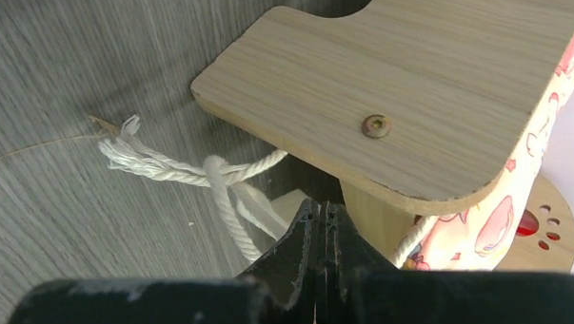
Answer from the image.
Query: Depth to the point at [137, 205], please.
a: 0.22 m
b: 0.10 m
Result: a
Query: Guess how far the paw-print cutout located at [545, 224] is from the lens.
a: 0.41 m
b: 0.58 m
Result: b
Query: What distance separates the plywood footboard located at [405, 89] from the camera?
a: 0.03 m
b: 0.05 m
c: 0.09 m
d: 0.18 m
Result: d
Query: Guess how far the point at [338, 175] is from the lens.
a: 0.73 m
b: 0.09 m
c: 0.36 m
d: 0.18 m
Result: d
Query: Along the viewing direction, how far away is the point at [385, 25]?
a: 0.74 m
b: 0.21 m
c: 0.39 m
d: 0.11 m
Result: b
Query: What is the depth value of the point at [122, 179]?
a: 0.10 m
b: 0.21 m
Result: b
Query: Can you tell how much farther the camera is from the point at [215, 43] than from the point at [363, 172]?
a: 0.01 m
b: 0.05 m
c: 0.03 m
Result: b
